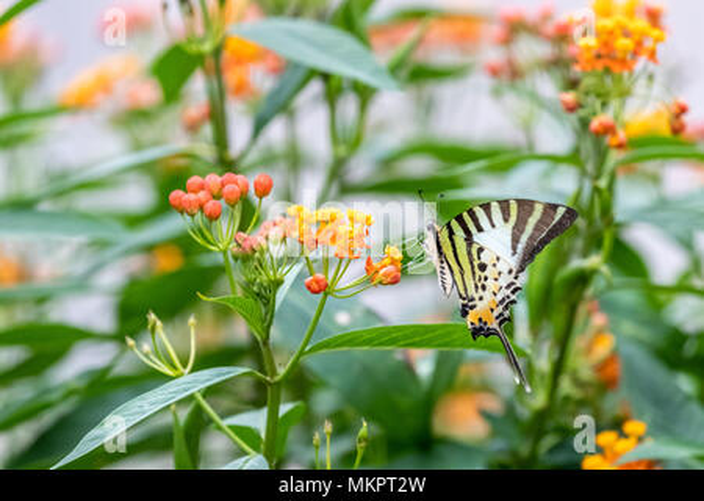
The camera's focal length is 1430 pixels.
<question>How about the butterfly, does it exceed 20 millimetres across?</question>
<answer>yes</answer>
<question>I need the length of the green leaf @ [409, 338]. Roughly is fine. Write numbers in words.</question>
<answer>sixty millimetres</answer>
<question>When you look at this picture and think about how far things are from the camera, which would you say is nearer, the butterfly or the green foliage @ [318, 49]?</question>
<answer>the butterfly</answer>
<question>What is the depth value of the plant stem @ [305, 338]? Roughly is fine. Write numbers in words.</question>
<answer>three hundred eighty-three millimetres</answer>
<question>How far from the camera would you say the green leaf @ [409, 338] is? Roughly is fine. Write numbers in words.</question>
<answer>four hundred two millimetres</answer>
